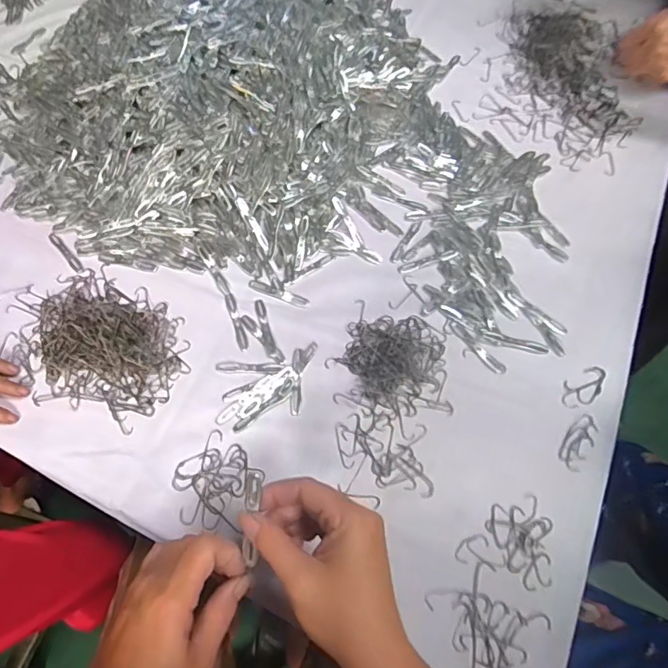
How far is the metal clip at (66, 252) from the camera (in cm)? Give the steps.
Endpoints: (50, 233), (82, 272)
Physical size ~ 5.7 cm
Size in the image = sqrt((82 - 50)**2 + (272 - 233)**2) = 50 px
Focal length ~ 500 px
Depth = focal length * physical size / size in the image = 500 * 5.7 / 50 = 57.0 cm
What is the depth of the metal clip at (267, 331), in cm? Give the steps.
Endpoints: (255, 300), (279, 363)
Physical size ~ 7.0 cm
Size in the image = sqrt((279 - 255)**2 + (363 - 300)**2) = 67 px
Depth = focal length * physical size / size in the image = 500 * 7.0 / 67 = 52.2 cm
